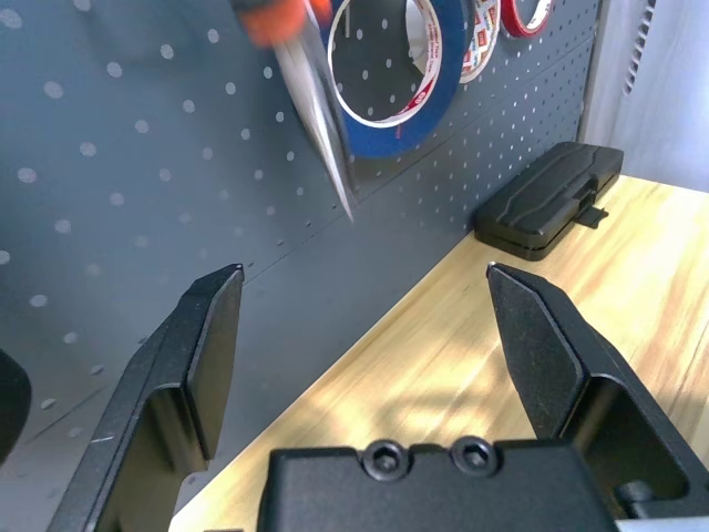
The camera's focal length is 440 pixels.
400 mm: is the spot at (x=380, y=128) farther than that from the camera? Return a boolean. False
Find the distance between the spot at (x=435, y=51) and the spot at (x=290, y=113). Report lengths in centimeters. From the spot at (x=435, y=51) to the spot at (x=290, y=113) it is 10.7 cm.
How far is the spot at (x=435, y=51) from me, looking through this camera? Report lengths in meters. The spot at (x=435, y=51) appears at a camera distance of 0.287 m.
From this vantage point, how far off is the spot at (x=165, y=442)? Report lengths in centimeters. The estimated depth of the spot at (x=165, y=442) from the camera is 8.3 cm.
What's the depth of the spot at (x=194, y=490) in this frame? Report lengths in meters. The distance from the camera to the spot at (x=194, y=490) is 0.317 m.
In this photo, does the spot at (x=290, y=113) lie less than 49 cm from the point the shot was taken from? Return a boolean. True
